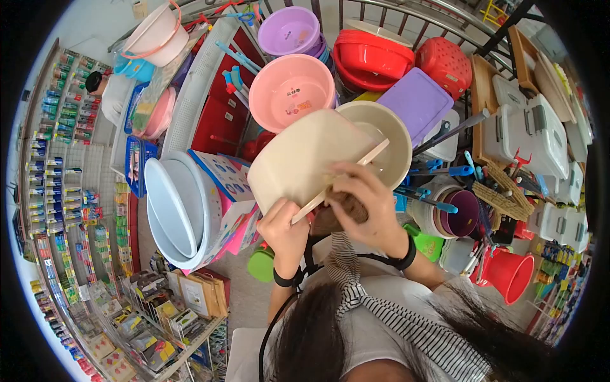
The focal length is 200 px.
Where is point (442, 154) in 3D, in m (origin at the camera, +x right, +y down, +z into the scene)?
(0.767, -0.185, 0.861)

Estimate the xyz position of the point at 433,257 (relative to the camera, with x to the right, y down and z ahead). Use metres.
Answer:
(0.877, 0.462, 1.034)

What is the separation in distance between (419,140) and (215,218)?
0.808 m

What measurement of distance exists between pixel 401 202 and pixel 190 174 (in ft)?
4.212

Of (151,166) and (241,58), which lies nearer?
(151,166)

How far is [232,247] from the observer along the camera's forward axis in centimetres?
93.0

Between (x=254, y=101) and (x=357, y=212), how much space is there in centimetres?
68.3

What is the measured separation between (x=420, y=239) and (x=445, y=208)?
2.519 ft

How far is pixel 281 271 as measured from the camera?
0.976 ft

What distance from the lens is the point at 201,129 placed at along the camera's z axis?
3.064 ft

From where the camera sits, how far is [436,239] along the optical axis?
103.9cm

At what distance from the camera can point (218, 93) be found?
0.951 meters

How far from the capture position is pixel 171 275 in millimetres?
1242

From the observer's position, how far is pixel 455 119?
2.443 ft

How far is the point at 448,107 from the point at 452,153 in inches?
12.13

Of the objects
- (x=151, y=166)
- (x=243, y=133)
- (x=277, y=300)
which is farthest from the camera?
(x=243, y=133)

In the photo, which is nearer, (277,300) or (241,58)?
(277,300)

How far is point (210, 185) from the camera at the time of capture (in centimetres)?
56.3

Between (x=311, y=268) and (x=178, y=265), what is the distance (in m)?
0.466

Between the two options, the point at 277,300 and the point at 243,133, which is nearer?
the point at 277,300

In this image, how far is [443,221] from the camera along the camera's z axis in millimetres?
694

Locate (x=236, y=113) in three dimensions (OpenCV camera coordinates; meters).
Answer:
(-0.455, -0.511, 1.200)

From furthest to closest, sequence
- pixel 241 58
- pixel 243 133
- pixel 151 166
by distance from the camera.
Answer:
pixel 243 133, pixel 241 58, pixel 151 166
